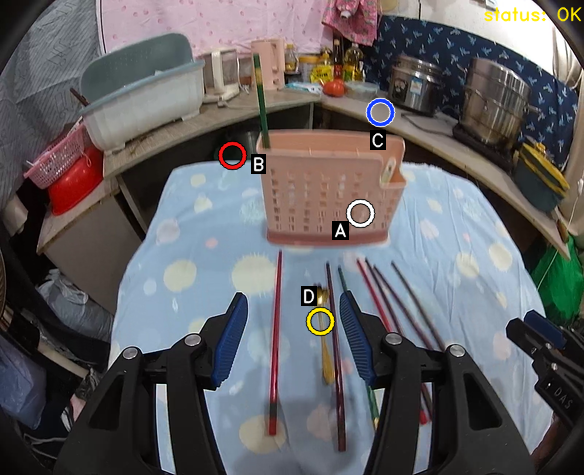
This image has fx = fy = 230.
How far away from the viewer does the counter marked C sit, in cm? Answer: 73.0 cm.
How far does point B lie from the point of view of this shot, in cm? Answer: 85.7 cm, roughly.
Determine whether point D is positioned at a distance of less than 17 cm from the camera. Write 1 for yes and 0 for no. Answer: 0
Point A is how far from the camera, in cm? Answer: 28.3 cm, roughly.
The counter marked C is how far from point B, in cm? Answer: Close to 62.2 cm.
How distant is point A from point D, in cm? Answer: It comes to 14.5 cm.
